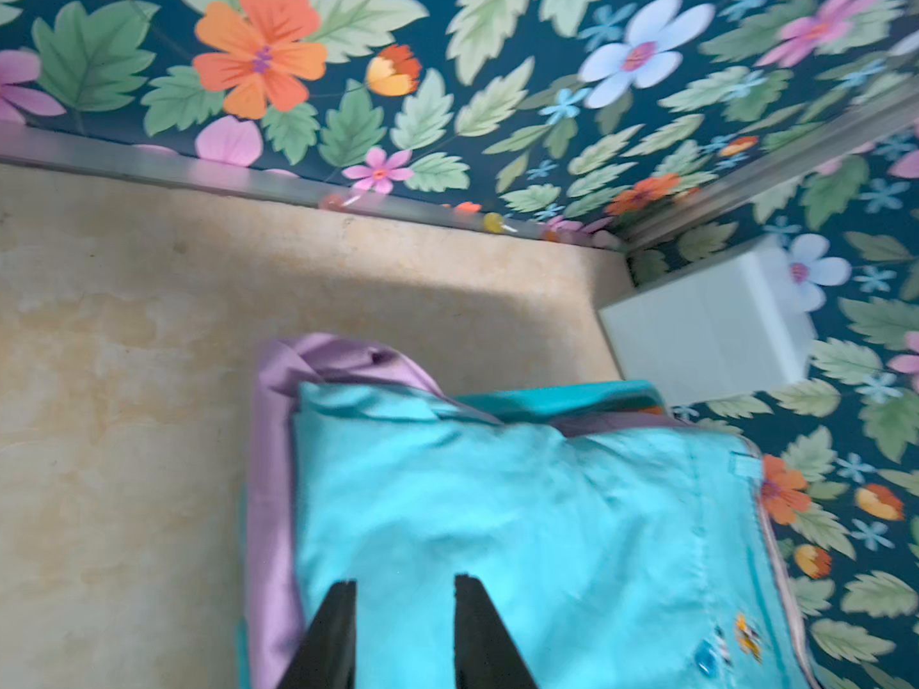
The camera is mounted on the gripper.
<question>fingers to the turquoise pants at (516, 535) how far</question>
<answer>10.7 cm.</answer>
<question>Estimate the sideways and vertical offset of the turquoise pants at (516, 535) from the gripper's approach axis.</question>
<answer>4.4 cm to the right and 6.5 cm down.</answer>
